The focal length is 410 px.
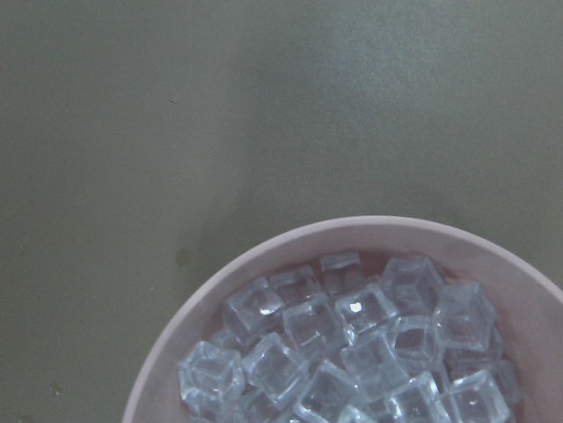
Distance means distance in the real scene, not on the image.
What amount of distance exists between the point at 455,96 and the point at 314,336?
18.5 centimetres

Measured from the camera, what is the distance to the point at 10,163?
0.270m

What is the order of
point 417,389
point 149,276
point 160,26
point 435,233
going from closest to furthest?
point 435,233
point 417,389
point 149,276
point 160,26

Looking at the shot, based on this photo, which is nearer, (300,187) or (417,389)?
(417,389)

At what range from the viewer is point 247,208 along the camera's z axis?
0.869ft

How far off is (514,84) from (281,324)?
0.728 ft

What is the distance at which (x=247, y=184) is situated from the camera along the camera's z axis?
0.267 meters

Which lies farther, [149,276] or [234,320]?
[149,276]

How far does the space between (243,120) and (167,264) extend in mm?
107

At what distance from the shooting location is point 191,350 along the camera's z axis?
19.4 centimetres

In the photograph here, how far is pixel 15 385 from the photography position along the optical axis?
0.253 meters

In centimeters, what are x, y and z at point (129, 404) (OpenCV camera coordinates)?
(-5.9, 7.4, 15.6)

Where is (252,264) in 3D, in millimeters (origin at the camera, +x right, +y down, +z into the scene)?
(-13, 23, 173)

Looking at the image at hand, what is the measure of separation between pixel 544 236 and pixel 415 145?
0.100 meters

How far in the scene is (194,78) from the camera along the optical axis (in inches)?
10.85

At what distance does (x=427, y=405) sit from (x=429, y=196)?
0.420 feet

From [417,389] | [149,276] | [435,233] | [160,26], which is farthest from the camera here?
[160,26]

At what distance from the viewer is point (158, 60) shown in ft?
0.911

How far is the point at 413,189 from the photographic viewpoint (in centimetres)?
26.5

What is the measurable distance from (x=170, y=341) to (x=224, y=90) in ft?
0.570

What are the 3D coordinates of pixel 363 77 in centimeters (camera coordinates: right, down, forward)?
(5.5, -9.0, 27.4)

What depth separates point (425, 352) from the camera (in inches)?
7.67

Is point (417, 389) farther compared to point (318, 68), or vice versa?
point (318, 68)
